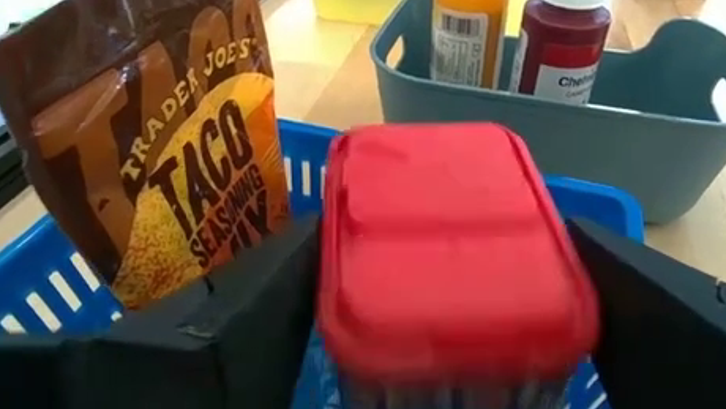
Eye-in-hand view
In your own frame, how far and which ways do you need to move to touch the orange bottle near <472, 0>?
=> right 2.4cm, then up 3.9cm, then forward 13.5cm
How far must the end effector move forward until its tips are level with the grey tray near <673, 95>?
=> 15.4cm
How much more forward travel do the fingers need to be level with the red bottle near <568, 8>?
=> 10.4cm
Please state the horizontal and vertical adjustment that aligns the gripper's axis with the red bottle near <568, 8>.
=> right 5.6cm, then up 3.9cm
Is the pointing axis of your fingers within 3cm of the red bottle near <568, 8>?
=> no
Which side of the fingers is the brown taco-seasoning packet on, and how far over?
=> left 5.8cm
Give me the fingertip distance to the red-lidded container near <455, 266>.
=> 2.7cm
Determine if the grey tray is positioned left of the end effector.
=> no
